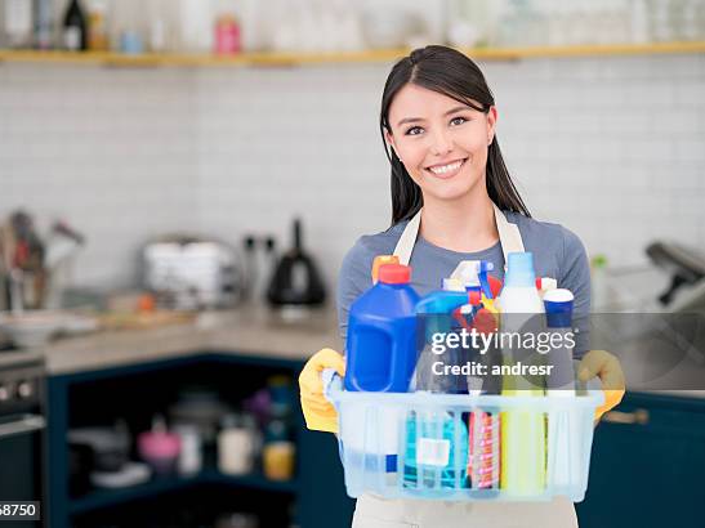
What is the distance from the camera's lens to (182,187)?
607 centimetres

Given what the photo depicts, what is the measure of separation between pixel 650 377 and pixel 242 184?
3.06 metres

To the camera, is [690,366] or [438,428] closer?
[438,428]

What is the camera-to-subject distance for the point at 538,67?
515cm

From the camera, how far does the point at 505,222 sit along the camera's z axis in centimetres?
222

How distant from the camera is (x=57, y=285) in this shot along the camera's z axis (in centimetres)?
531

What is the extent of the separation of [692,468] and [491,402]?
7.65ft

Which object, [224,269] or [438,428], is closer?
[438,428]

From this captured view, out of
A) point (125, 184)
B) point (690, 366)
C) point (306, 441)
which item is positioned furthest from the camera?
point (125, 184)

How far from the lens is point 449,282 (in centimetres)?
206

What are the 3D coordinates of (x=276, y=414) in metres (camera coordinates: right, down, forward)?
(-0.29, 0.57, 5.09)

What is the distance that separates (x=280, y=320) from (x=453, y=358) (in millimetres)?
3318

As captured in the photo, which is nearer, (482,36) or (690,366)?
(690,366)

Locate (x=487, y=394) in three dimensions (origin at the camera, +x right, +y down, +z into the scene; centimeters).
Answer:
(20, 20, 200)

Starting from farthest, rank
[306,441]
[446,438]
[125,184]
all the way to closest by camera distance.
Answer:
[125,184]
[306,441]
[446,438]

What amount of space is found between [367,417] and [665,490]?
7.88ft

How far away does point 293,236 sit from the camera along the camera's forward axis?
5.66 meters

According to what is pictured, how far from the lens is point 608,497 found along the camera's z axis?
4.22 m

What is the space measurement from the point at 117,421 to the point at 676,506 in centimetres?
219

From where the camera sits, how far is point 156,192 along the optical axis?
5.96 meters

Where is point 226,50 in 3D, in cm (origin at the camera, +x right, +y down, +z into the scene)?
(-54, -90, 565)

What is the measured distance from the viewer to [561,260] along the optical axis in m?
2.23

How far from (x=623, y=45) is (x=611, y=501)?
5.33ft
